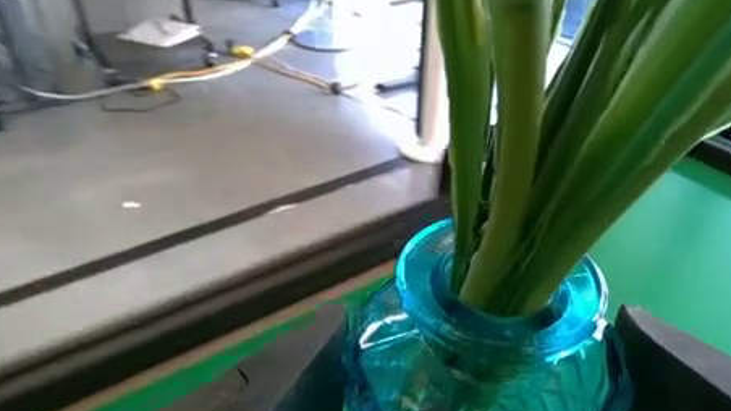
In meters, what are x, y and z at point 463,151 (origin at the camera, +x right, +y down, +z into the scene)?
(0.014, -0.008, 0.076)

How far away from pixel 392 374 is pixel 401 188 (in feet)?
6.406

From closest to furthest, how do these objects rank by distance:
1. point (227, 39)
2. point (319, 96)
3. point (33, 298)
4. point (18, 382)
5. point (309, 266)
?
point (18, 382)
point (309, 266)
point (33, 298)
point (319, 96)
point (227, 39)

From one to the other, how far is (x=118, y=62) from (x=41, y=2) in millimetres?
408

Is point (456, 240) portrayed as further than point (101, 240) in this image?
No

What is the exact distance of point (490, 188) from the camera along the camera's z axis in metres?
0.078

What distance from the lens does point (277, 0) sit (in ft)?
13.366

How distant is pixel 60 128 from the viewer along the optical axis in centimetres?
245.4

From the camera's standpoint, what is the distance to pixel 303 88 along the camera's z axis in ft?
9.327

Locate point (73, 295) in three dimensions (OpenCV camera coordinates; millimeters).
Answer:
(-828, 259, 1574)

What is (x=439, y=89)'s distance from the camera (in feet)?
7.141

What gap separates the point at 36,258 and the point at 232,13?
2533mm

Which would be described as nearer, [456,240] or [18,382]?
[456,240]

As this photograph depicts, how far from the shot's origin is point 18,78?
258.9 centimetres

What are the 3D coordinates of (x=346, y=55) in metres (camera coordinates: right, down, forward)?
(-0.101, -0.891, 3.221)

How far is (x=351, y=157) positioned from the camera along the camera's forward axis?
222.6cm

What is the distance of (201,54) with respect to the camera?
311.7 cm

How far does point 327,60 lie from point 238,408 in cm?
323.0

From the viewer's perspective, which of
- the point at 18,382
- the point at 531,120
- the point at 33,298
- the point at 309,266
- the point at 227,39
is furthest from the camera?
the point at 227,39

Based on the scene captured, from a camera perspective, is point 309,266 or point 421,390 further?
point 309,266

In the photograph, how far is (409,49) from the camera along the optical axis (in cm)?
329.8

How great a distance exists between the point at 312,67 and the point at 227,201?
1.365 m

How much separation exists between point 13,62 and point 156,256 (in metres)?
1.491
